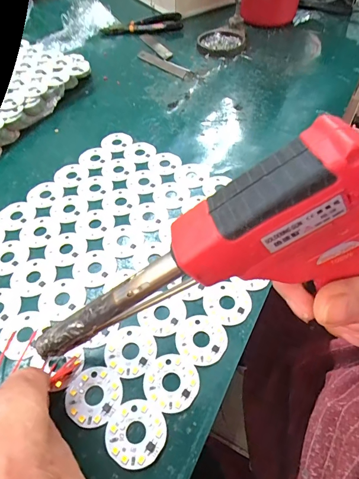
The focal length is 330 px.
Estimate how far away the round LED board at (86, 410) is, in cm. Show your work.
Endpoints: (94, 366), (94, 428)
True size ~ 3.4 cm
Apparent size = 428 - 366 = 62 px
Distance = focal length * true size / apparent size = 330 * 3.4 / 62 = 18.1 cm
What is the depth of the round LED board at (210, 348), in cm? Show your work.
Endpoints: (175, 341), (227, 341)
True size ~ 3.2 cm
Apparent size = 227 - 175 = 52 px
Distance = focal length * true size / apparent size = 330 * 3.2 / 52 = 20.3 cm
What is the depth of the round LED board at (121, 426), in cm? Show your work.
Endpoints: (136, 399), (136, 470)
True size ~ 3.7 cm
Apparent size = 470 - 399 = 71 px
Distance = focal length * true size / apparent size = 330 * 3.7 / 71 = 17.2 cm
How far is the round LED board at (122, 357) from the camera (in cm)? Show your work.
Endpoints: (130, 325), (130, 379)
True size ~ 3.2 cm
Apparent size = 379 - 325 = 54 px
Distance = focal length * true size / apparent size = 330 * 3.2 / 54 = 19.6 cm
